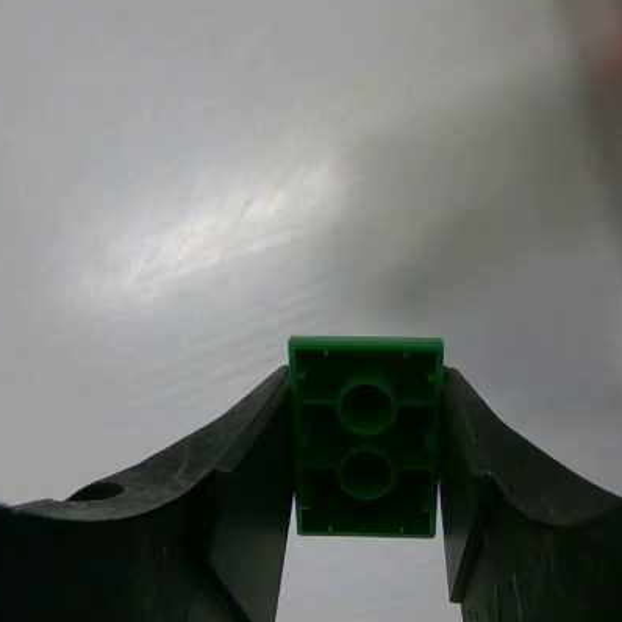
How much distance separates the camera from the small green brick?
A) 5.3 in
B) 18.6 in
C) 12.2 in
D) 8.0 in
A
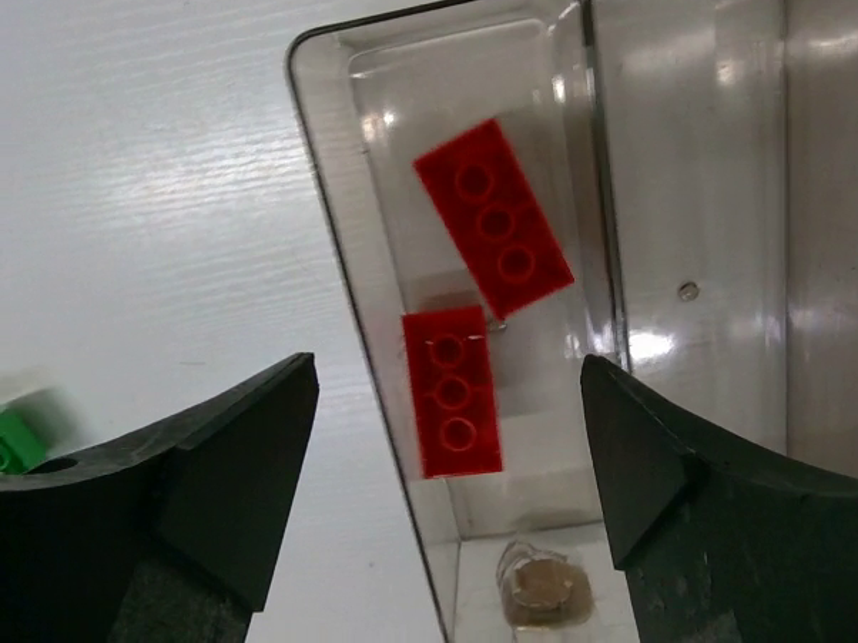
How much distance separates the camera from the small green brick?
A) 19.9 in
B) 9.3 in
B
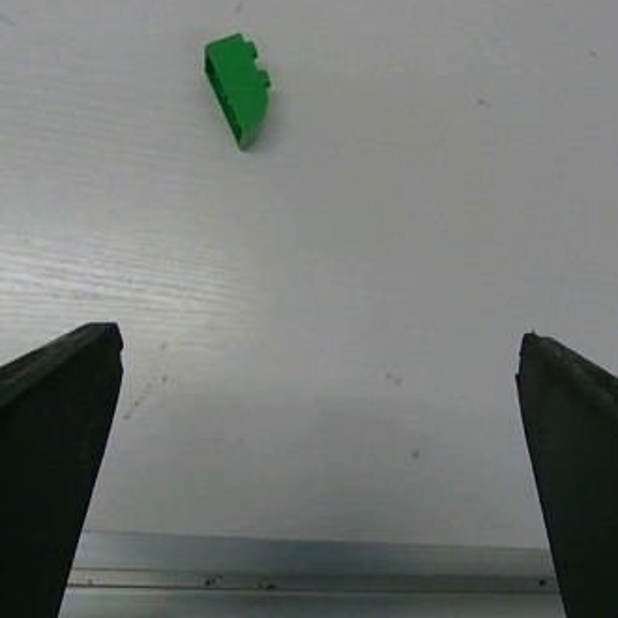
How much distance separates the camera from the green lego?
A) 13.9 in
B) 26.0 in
A
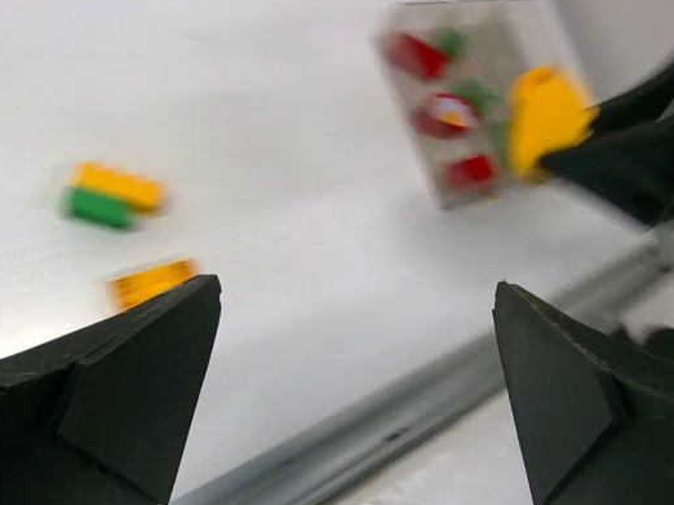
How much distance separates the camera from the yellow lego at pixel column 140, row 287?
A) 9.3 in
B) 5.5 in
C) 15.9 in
C
